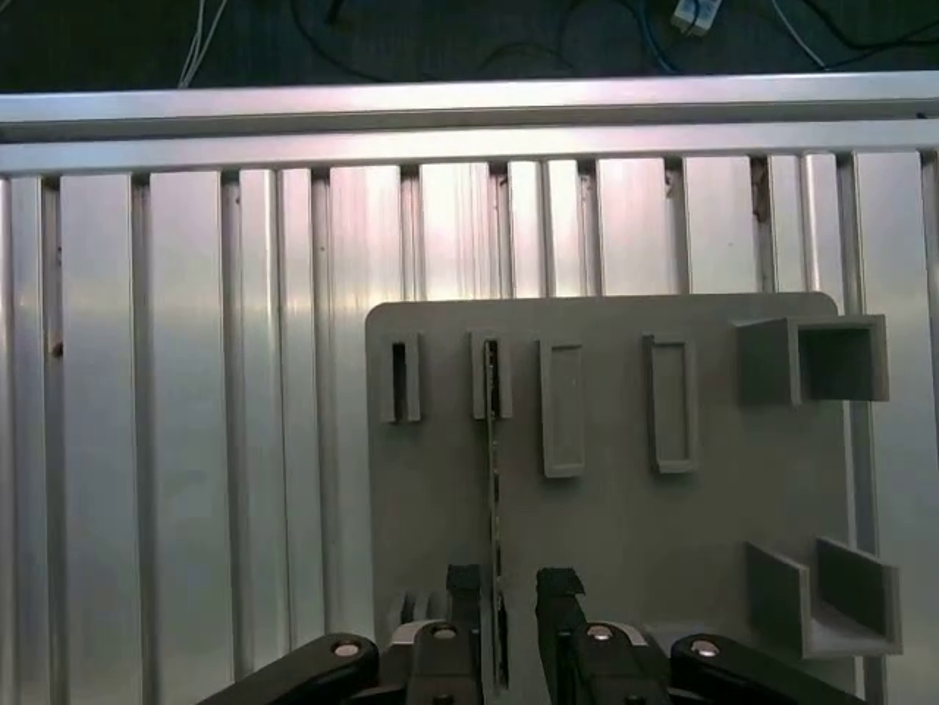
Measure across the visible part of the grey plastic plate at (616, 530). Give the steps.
Physical span ≈ 20.4 cm
Edges: (373, 505), (845, 491)
Span in pixels = √((845 − 373)² + (505 − 491)²) = 472 px
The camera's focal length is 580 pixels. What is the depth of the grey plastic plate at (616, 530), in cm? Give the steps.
Depth = focal length × physical span ÷ span in pixels = 580 × 20.4 ÷ 472 = 25.1 cm
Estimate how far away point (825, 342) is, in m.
0.238
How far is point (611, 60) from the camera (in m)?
1.093
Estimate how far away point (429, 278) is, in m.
0.258
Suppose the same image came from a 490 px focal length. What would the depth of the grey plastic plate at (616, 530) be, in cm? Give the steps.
Depth = focal length × physical span ÷ span in pixels = 490 × 20.4 ÷ 472 = 21.2 cm
